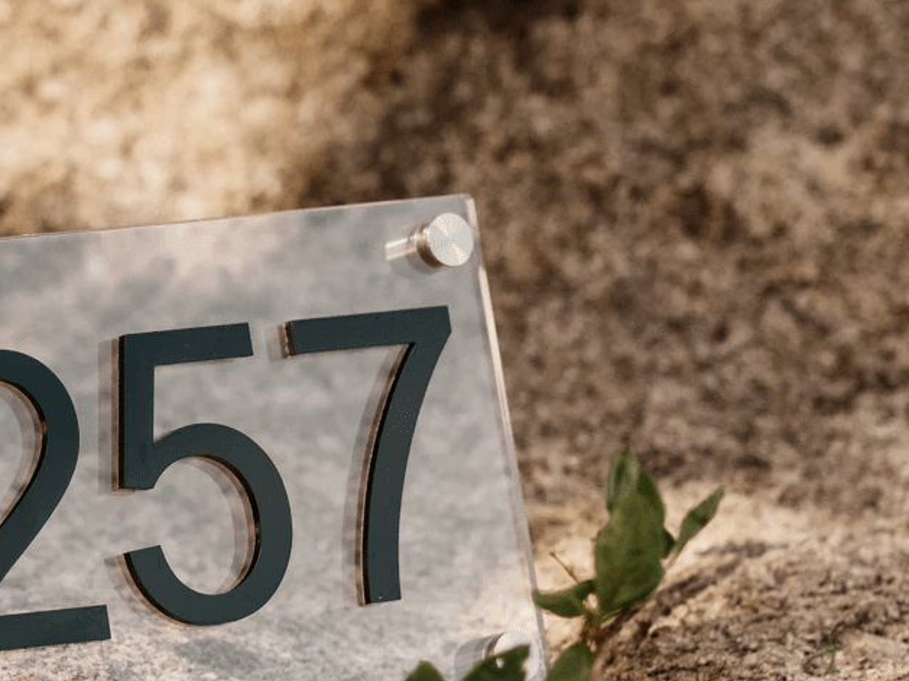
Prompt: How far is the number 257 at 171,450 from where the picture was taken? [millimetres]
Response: 558 millimetres

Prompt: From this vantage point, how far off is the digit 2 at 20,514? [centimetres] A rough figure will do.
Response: 55 centimetres

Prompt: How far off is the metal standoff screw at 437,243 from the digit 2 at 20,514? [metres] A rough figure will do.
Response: 0.15 metres

